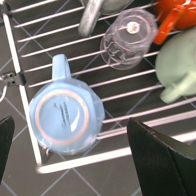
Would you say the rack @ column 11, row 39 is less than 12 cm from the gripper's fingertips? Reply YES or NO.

NO

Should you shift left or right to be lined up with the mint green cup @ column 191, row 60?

Right

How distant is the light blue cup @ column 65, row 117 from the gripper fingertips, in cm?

1.0 cm

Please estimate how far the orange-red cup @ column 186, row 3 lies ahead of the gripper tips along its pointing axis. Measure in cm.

13.7 cm

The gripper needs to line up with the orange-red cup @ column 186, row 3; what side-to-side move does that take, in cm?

Right by 13.2 cm

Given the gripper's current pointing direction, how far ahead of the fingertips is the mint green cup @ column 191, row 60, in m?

0.085 m

